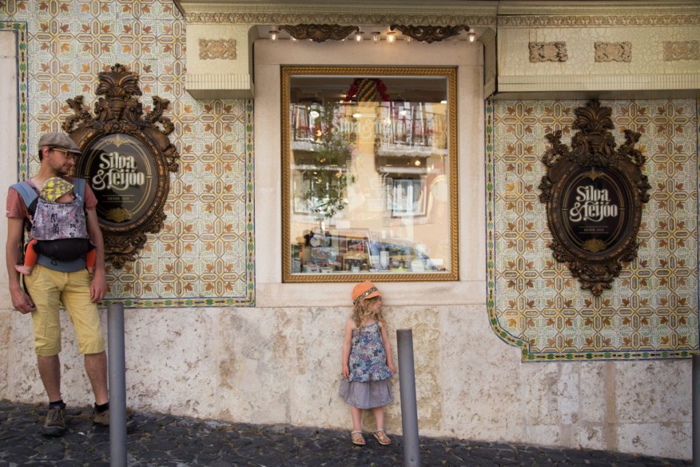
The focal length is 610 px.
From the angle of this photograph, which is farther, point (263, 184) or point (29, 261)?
point (263, 184)

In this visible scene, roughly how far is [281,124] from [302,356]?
6.49 ft

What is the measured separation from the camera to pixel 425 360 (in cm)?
516

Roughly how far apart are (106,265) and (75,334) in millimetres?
617

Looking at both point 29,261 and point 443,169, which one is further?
point 443,169

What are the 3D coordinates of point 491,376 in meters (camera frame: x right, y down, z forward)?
(1.20, 1.22, 5.19)

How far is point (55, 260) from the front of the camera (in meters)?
4.40

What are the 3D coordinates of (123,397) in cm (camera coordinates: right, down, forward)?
(-104, 76, 281)

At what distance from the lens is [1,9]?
16.6 ft

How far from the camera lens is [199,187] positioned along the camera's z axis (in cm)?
512

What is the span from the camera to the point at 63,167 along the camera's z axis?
4.51 meters

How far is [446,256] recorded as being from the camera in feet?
17.6

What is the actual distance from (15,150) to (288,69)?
235 cm

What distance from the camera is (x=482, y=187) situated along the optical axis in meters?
5.24

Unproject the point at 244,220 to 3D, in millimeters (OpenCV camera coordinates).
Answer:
(-888, -109, 5125)

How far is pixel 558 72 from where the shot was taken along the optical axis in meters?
4.98

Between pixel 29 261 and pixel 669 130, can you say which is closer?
pixel 29 261

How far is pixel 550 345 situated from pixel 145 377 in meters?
3.42

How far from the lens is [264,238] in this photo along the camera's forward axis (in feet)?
16.9

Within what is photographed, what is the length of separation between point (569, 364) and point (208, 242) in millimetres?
3248

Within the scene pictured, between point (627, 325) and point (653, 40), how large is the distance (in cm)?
240
